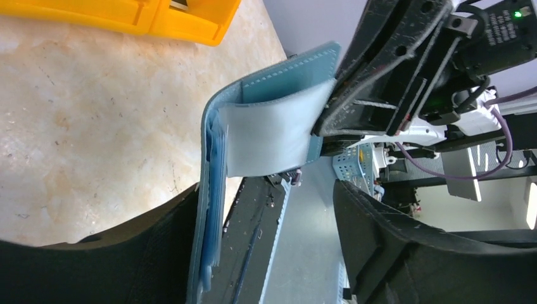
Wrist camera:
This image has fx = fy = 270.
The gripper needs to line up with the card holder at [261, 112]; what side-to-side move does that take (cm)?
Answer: left by 0.6 cm
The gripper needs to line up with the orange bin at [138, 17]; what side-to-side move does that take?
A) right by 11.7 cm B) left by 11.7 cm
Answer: B) left by 11.7 cm
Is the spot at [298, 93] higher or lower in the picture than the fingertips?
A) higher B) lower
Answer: A) higher
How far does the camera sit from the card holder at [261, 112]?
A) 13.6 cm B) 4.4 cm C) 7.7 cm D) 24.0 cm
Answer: A) 13.6 cm
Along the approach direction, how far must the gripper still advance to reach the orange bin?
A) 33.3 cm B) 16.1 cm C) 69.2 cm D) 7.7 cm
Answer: B) 16.1 cm
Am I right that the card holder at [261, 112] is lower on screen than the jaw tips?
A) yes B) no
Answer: B) no
